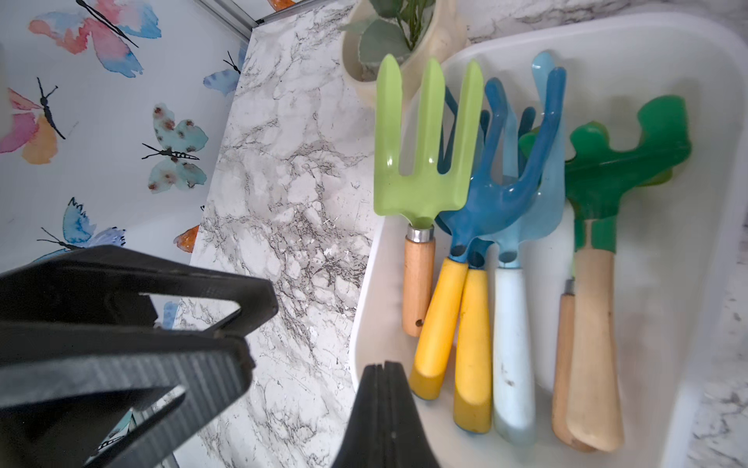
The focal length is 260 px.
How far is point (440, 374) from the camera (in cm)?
17.5
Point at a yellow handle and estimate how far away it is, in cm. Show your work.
Location: (437, 334)
Edge pixels: (423, 325), (454, 333)
Apparent size = sqrt((454 - 423)**2 + (333 - 325)**2) = 32 px
Actual size ~ 2.0 cm
Distance from the camera = focal length * actual size / apparent size = 260 * 2.0 / 32 = 16.2 cm
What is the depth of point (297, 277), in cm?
32.7
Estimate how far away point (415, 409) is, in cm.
7.0
